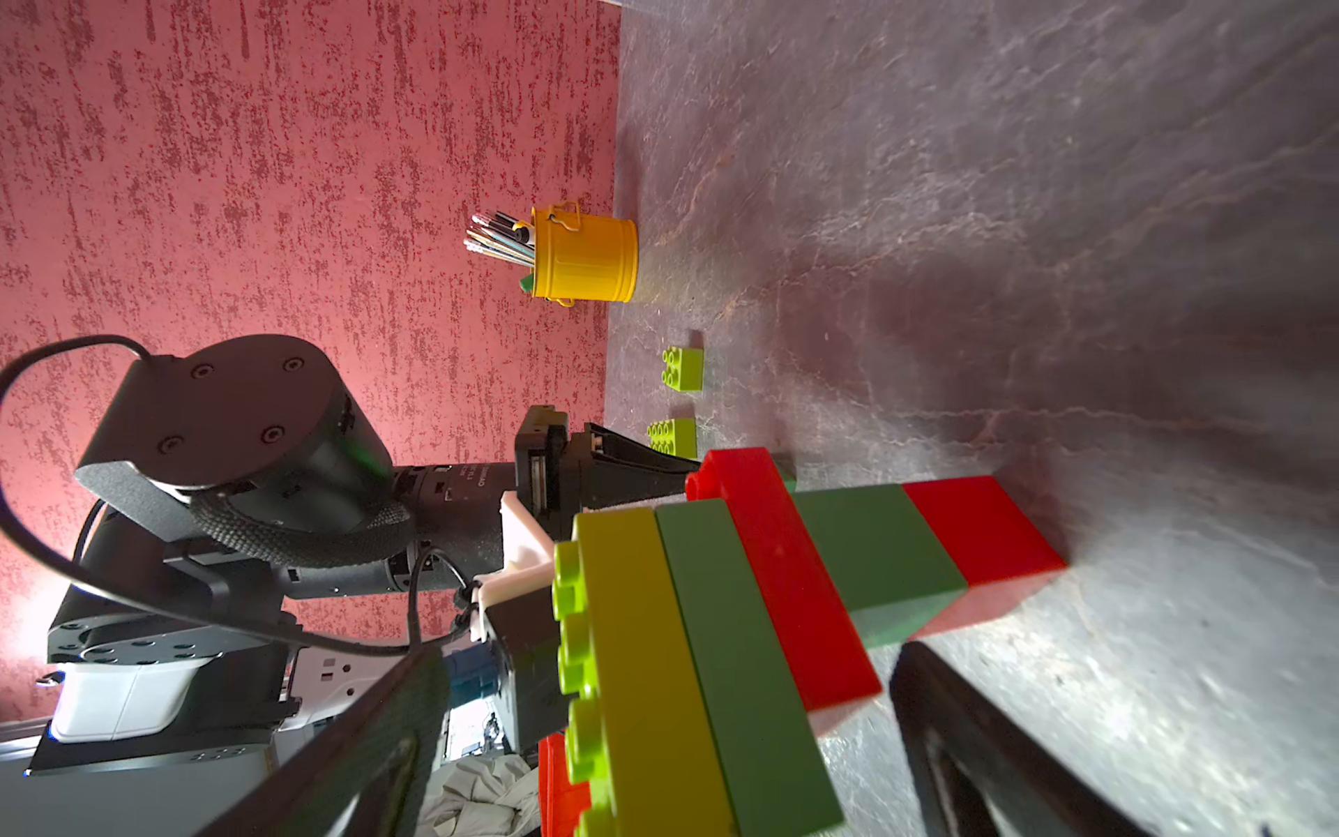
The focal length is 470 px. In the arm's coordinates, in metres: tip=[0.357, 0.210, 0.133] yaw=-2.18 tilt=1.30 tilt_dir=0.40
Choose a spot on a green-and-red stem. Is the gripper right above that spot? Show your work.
Green-and-red stem: at (876, 552)
Where the gripper would land: (1074, 616)
Error right in the picture ≈ -0.009 m
Error up in the picture ≈ 0.018 m
Picture right, in the arm's axes = (cos(yaw), sin(yaw)) = (cos(-2.18), sin(-2.18)) = (-0.572, -0.820)
Picture up, in the arm's axes = (-sin(yaw), cos(yaw)) = (0.820, -0.572)
Move = error right × picture right + error up × picture up = -0.009 × (-0.572, -0.820) + 0.018 × (0.820, -0.572) = (0.020, -0.003) m
New position = tip + move = (0.357, 0.210) + (0.020, -0.003) = (0.377, 0.207) m
Distance to move = √(0.020² + (-0.003)²) = 0.02022 m
Lined up (within 0.02 m)? 0.02022 ≥ 0.02, so no
